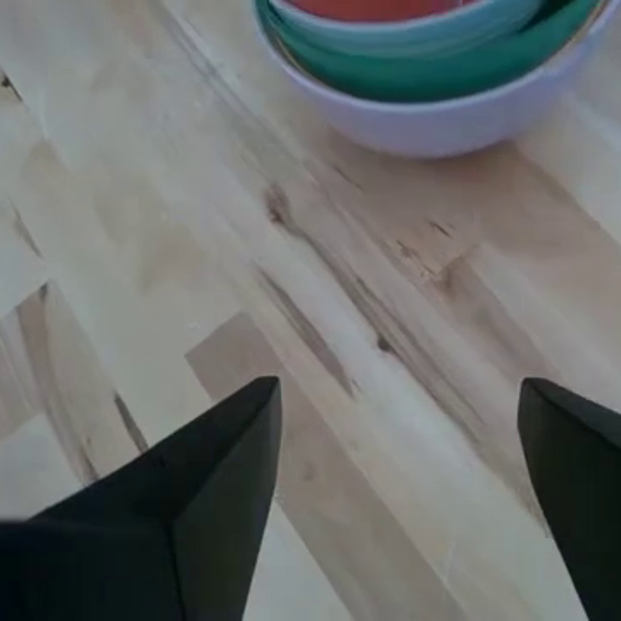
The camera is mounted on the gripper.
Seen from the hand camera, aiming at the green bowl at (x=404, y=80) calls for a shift up.
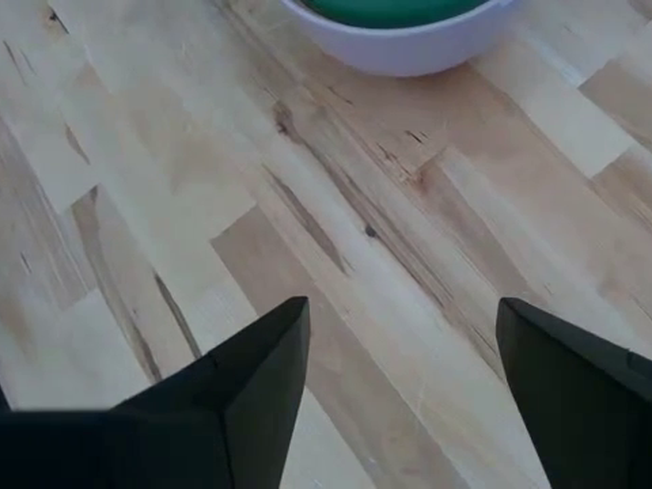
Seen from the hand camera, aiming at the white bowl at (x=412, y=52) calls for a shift up.
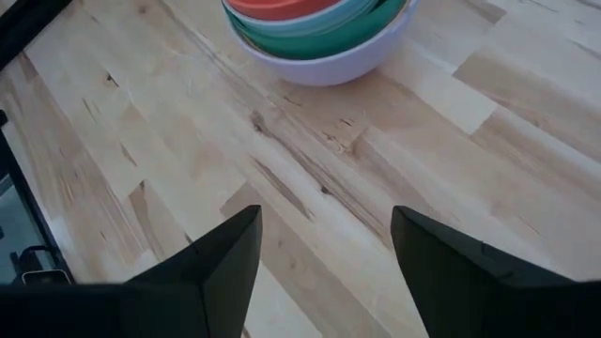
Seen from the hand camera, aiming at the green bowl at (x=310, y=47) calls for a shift up.
